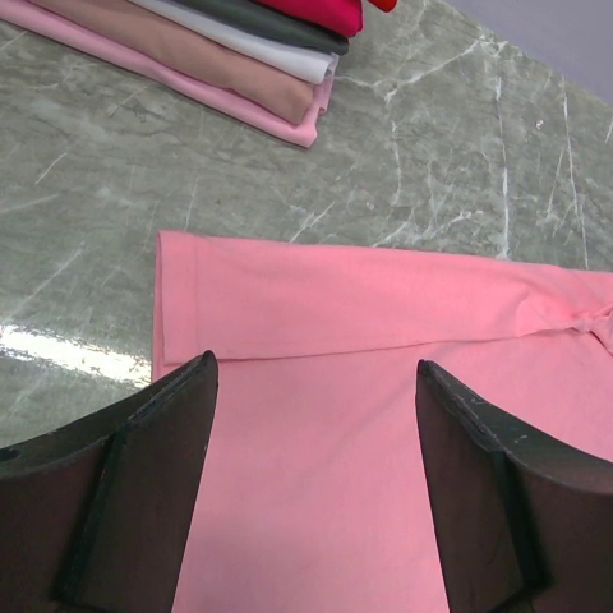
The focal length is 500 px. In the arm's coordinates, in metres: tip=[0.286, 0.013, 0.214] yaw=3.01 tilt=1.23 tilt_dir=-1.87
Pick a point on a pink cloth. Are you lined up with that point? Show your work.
Pink cloth: pixel (313, 517)
Going straight down, the gripper lands at: (197, 420)
Error right in the picture ≈ 0.084 m
Error up in the picture ≈ -0.061 m
Picture right, in the arm's axes = (cos(yaw), sin(yaw)) = (cos(3.01), sin(3.01)) = (-0.991, 0.131)
Picture up, in the arm's axes = (-sin(yaw), cos(yaw)) = (-0.131, -0.991)
Move = error right × picture right + error up × picture up = 0.084 × (-0.991, 0.131) + (-0.061) × (-0.131, -0.991) = (-0.075, 0.071) m
Goal = tip + move = (0.286, 0.013) + (-0.075, 0.071) = (0.211, 0.084) m
Distance to move = √((-0.075)² + 0.071²) = 0.103 m
Lined up (within 0.02 m)? 0.103 ≥ 0.02, so no
